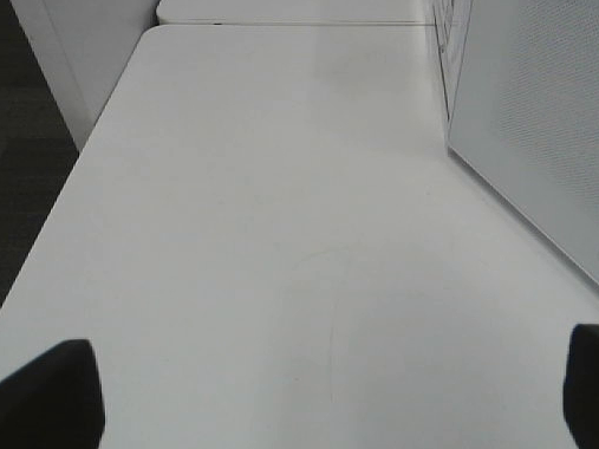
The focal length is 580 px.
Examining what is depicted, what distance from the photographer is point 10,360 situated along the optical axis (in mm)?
420

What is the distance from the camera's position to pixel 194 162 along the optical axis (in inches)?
21.65

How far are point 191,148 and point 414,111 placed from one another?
0.222 metres

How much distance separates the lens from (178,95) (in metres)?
0.623

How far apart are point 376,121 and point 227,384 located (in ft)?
0.990

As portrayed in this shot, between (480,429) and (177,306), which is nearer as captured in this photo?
(480,429)

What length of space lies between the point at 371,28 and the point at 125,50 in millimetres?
283

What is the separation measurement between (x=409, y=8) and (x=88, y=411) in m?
0.689

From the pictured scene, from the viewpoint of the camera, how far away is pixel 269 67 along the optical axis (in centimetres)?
64.6

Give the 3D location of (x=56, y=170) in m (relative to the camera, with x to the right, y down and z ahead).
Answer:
(-0.641, -0.142, 1.581)

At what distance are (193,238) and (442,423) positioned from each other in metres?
0.243

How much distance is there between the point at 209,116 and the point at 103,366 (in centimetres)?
28.0

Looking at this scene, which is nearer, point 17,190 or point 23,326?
point 23,326

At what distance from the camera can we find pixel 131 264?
18.58 inches

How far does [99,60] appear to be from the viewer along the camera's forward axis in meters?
0.605

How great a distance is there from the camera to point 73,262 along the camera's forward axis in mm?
477

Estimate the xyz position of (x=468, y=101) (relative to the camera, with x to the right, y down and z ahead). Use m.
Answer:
(0.139, -0.102, 0.474)

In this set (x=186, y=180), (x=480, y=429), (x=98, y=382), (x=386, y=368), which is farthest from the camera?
(x=186, y=180)

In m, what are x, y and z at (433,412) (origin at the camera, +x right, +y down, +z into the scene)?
(0.085, 0.120, 0.371)

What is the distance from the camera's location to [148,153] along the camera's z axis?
56.3 cm

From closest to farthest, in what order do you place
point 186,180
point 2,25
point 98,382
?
point 98,382
point 186,180
point 2,25

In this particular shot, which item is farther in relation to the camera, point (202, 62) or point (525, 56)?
point (202, 62)

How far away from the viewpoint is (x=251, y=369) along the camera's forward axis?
402mm
